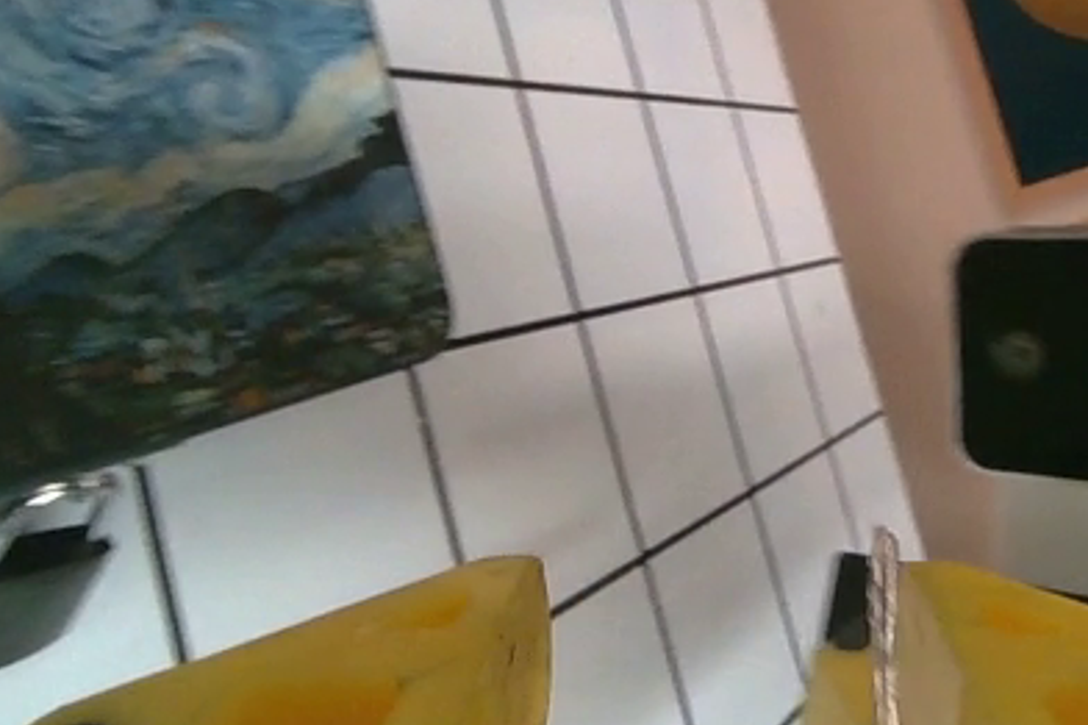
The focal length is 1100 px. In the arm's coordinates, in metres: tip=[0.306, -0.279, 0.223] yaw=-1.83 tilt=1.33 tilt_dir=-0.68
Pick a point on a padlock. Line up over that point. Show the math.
Padlock: at (4, 576)
Spot straight below the gripper: left of the picture
Offset right in the picture ≈ 0.027 m
Offset up in the picture ≈ 0.039 m
Picture right, in the arm's axes = (cos(yaw), sin(yaw)) = (cos(-1.83), sin(-1.83)) = (-0.256, -0.967)
Picture up, in the arm's axes = (-sin(yaw), cos(yaw)) = (0.967, -0.256)
Move = offset right · picture right + offset up · picture up = 0.027 · (-0.256, -0.967) + 0.039 · (0.967, -0.256) = (0.031, -0.036) m
New position = tip + move = (0.306, -0.279) + (0.031, -0.036) = (0.337, -0.315) m
Length of the move = √(0.031² + (-0.036)²) = 0.048 m
Lined up already (within 0.02 m)? 0.048 ≥ 0.02, so no
